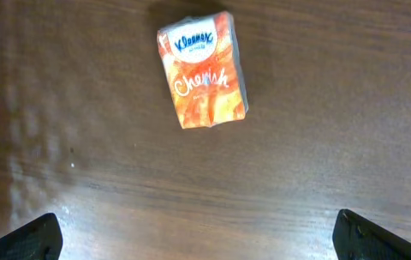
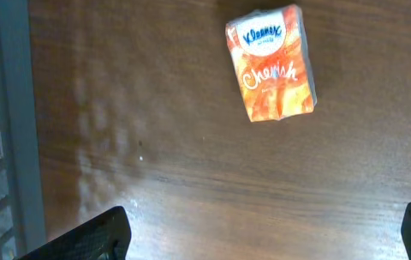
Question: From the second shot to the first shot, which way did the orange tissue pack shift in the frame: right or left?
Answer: left

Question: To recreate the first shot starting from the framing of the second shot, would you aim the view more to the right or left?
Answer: right

